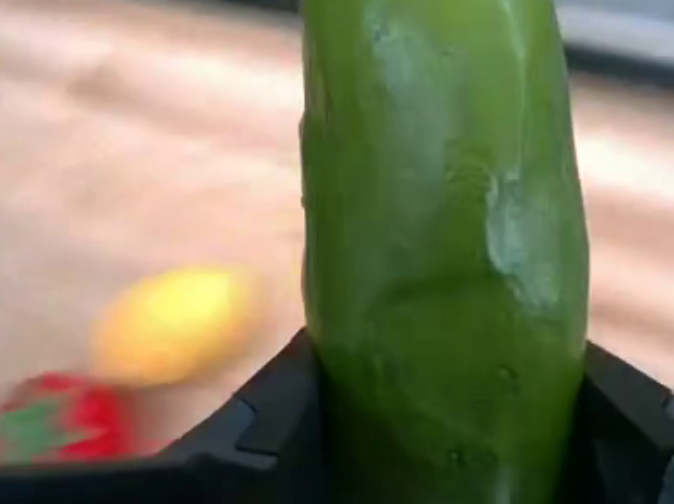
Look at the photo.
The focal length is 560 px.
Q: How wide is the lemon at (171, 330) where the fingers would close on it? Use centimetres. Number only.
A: 5.9
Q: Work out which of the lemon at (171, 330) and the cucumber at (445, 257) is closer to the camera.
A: cucumber
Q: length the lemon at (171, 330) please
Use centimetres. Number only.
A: 8.3
